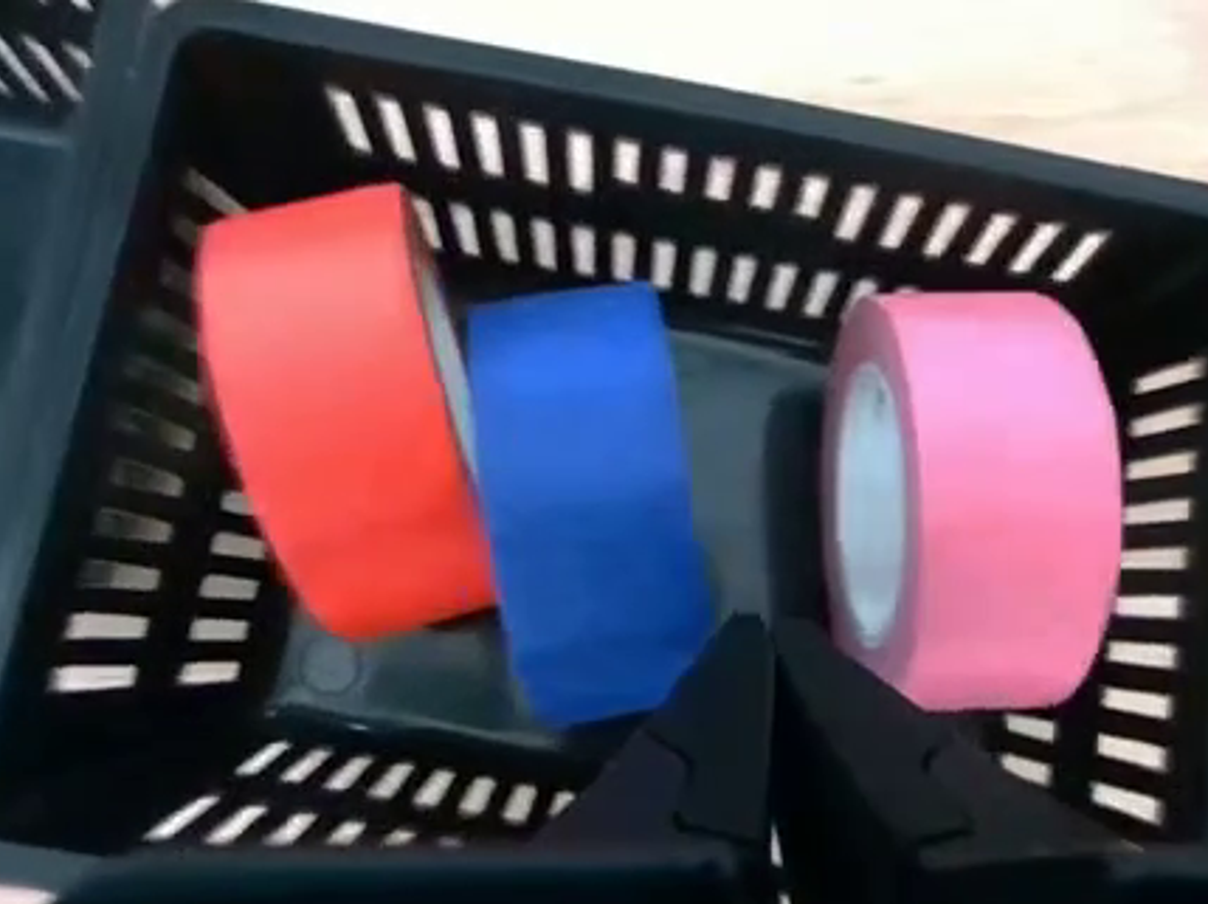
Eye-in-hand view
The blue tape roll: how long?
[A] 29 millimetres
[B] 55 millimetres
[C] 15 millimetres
B
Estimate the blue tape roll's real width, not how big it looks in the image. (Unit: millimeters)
24 millimetres
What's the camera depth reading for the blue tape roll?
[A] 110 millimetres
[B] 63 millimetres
A
